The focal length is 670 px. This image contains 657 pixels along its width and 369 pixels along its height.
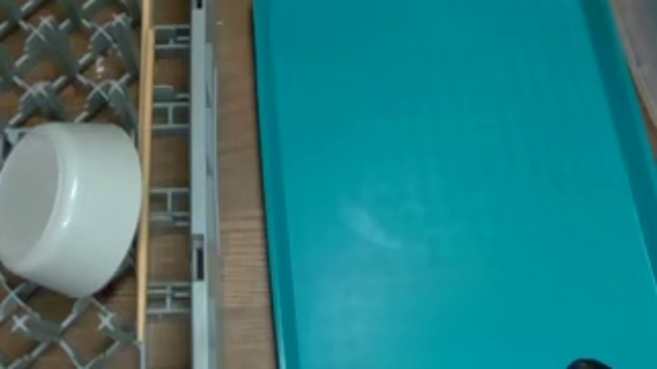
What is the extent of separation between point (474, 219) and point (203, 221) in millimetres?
227

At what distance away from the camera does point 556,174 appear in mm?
552

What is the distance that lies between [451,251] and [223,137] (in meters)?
0.20

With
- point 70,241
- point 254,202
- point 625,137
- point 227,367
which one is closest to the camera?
point 70,241

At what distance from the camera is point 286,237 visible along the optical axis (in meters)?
0.51

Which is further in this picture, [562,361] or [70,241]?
[562,361]

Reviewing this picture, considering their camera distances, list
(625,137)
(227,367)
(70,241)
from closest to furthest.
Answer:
(70,241) → (227,367) → (625,137)

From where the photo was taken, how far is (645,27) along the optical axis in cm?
57.2

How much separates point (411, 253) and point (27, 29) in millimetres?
357

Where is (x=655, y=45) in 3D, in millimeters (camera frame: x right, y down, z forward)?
(259, -112, 563)

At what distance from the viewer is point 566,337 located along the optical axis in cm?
51.3

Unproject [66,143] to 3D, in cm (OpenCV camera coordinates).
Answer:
(-16.1, -2.5, 39.0)

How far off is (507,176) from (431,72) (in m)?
0.10

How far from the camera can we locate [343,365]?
487 mm

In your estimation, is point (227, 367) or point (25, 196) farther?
point (227, 367)

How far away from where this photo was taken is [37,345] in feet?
1.49

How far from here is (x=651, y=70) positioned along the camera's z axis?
57.1 cm

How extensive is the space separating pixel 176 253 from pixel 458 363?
0.716 feet

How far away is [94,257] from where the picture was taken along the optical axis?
0.39m

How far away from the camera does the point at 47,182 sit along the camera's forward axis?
0.38m

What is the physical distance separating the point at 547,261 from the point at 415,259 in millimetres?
100

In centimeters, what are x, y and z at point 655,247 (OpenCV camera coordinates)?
(24.4, 4.7, 53.9)

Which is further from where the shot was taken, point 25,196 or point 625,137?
point 625,137
